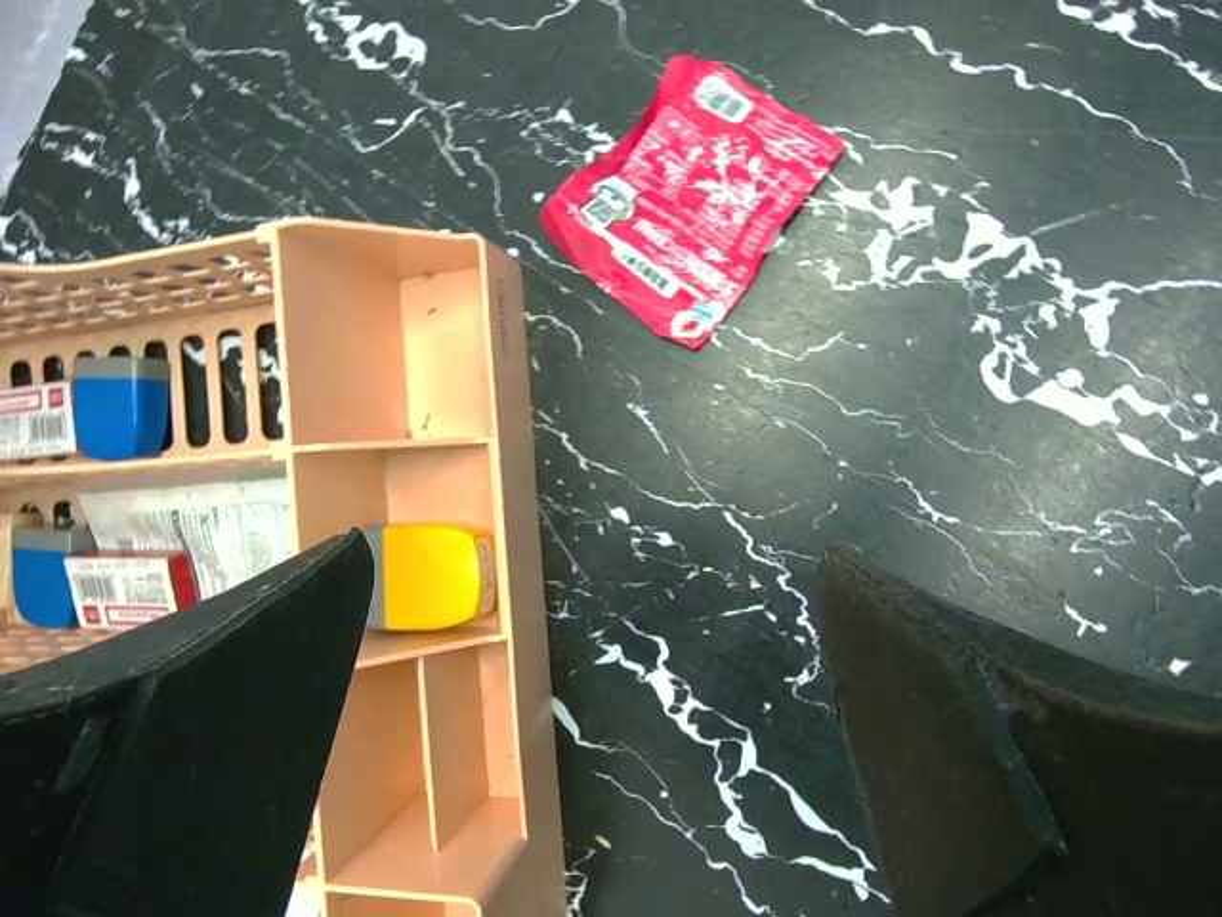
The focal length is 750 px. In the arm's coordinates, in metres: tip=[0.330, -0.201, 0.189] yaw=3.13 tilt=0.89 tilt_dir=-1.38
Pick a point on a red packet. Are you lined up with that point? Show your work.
Red packet: pixel (673, 218)
Where the gripper would land if it went straight down: (693, 508)
Offset right in the image ≈ -0.007 m
Offset up in the image ≈ 0.121 m
Image right, in the arm's axes = (cos(yaw), sin(yaw)) = (cos(3.13), sin(3.13)) = (-1.000, 0.012)
Image up, in the arm's axes = (-sin(yaw), cos(yaw)) = (-0.012, -1.000)
Move = offset right · image right + offset up · image up = -0.007 · (-1.000, 0.012) + 0.121 · (-0.012, -1.000) = (0.006, -0.121) m
Target = tip + move = (0.330, -0.201) + (0.006, -0.121) = (0.336, -0.322) m
Length of the move = √(0.006² + (-0.121)²) = 0.121 m
Lined up (within 0.02 m)? 0.121 ≥ 0.02, so no
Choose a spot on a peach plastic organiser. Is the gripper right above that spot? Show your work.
Peach plastic organiser: pixel (405, 383)
Where the gripper would land if it went straight down: (693, 508)
Offset right in the image ≈ -0.135 m
Offset up in the image ≈ 0.055 m
Image right, in the arm's axes = (cos(yaw), sin(yaw)) = (cos(3.13), sin(3.13)) = (-1.000, 0.012)
Image up, in the arm's axes = (-sin(yaw), cos(yaw)) = (-0.012, -1.000)
Move = offset right · image right + offset up · image up = -0.135 · (-1.000, 0.012) + 0.055 · (-0.012, -1.000) = (0.134, -0.057) m
Target = tip + move = (0.330, -0.201) + (0.134, -0.057) = (0.464, -0.258) m
Length of the move = √(0.134² + (-0.057)²) = 0.146 m
Lined up (within 0.02 m)? 0.146 ≥ 0.02, so no
